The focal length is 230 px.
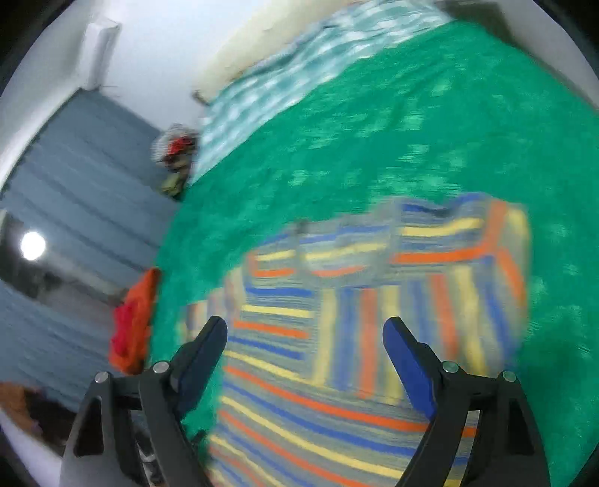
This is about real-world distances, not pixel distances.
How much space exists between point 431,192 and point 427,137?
10.4cm

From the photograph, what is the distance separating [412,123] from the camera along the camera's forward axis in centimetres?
28.6

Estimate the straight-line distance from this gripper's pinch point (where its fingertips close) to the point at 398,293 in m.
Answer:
0.125

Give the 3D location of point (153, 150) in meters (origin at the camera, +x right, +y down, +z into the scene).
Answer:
(-1.605, -1.137, 1.914)

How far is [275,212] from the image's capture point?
437 millimetres

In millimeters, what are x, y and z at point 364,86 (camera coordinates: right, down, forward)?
(157, -433, 457)

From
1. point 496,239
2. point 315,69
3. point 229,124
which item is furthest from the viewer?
point 229,124

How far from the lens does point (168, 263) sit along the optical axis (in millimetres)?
925

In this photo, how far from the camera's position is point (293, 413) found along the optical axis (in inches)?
8.89

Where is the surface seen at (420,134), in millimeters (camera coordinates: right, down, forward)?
(169, -175, 265)

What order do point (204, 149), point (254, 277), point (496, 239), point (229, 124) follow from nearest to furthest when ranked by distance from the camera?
point (496, 239)
point (254, 277)
point (229, 124)
point (204, 149)

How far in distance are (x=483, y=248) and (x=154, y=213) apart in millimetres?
2278

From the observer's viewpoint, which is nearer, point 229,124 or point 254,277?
point 254,277

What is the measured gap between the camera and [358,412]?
182 millimetres

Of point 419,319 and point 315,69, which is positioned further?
point 315,69

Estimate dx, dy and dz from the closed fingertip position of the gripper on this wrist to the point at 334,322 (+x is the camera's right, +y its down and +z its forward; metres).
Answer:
(0.035, 0.038, 0.121)

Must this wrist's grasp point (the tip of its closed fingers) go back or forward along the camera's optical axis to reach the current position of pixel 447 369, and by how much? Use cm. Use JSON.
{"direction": "back", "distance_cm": 6.4}

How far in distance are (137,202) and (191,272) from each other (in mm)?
1662

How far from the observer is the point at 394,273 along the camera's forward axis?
0.732ft

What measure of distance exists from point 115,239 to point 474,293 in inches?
90.67

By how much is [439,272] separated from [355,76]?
0.660 metres

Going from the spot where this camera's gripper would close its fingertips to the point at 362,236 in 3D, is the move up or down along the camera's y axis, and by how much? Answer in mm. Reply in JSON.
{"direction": "up", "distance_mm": 60}

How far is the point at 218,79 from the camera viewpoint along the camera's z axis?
1242 mm

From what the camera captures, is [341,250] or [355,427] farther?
[341,250]

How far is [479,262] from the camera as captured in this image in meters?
0.163

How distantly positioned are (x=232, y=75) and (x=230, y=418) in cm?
180.7

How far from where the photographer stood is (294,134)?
1.948 ft
